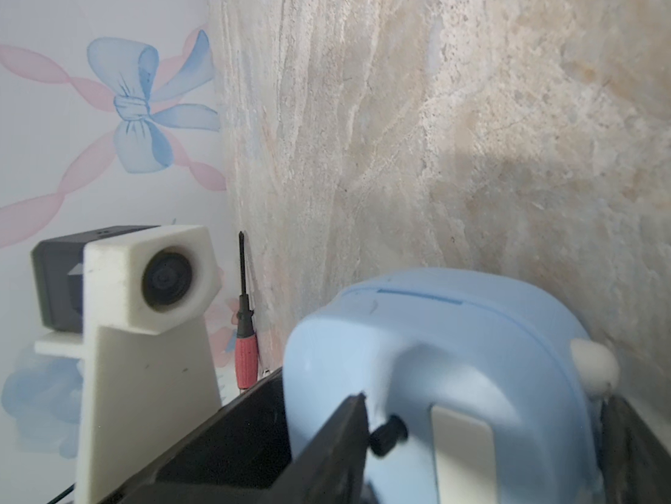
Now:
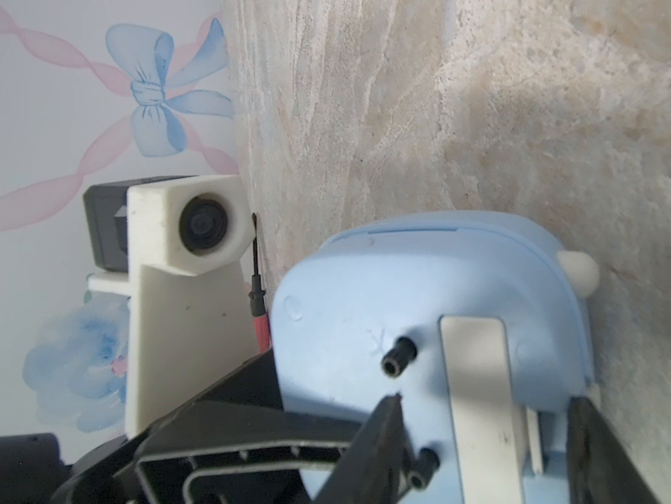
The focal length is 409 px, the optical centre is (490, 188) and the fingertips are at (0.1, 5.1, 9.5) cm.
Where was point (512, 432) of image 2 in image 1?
out of view
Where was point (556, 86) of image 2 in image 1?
[546, 134]
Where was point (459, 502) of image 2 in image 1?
out of view
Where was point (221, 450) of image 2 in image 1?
out of view
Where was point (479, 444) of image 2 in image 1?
out of view
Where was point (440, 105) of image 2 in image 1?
[425, 142]
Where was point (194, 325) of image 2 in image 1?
[153, 384]
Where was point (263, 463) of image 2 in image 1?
out of view
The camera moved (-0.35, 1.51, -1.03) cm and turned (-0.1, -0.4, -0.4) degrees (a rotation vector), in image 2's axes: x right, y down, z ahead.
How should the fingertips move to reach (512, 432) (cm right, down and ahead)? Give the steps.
Same point in image 1: out of view, so can't triangulate
Depth ≈ 9.1 cm
Right of the camera ≈ 0.5 cm
Down from the camera ≈ 5.1 cm
From the fingertips = (right, down, depth) - fingertips = (0.5, 5.1, 9.1) - (0.1, 5.1, 9.5) = (0.4, 0.0, -0.4) cm
If I closed now, would that point be between the fingertips? yes
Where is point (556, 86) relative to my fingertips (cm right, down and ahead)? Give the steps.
Same point in image 1: (546, 134)
Lens distortion: small, but non-square pixels can throw off triangulation
Depth ≈ 12.8 cm
Right of the camera ≈ 2.1 cm
Down from the camera ≈ -3.0 cm
From the fingertips = (right, down, depth) - fingertips = (2.1, -3.0, 12.8) - (0.1, 5.1, 9.5) = (2.0, -8.1, 3.3) cm
If I closed now, would that point be between the fingertips? no
